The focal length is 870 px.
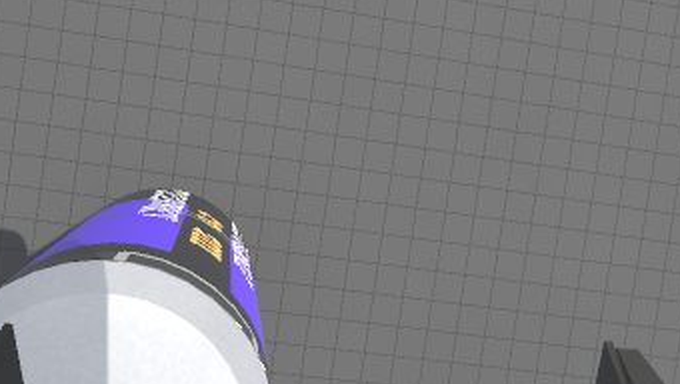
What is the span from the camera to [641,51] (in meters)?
0.274

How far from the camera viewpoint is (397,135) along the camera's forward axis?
266 millimetres

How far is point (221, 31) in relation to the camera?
0.257 metres

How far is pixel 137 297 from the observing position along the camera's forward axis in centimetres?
12.7
